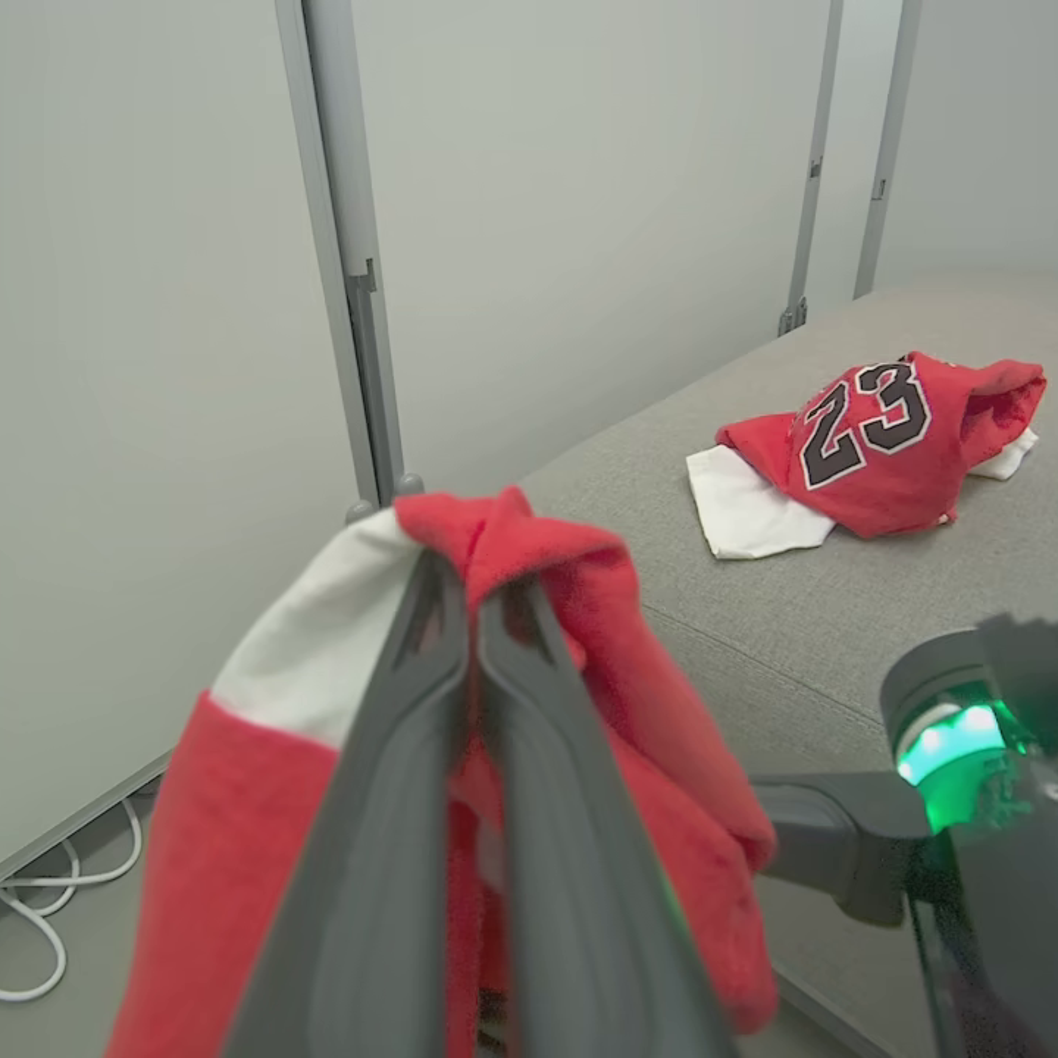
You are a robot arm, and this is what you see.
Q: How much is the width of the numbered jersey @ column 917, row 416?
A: Around 11.6 centimetres across.
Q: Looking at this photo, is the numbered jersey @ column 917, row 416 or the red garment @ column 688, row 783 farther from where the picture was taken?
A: The numbered jersey lies farther out.
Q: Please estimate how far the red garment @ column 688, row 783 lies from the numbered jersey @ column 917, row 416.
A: ~42.6 centimetres
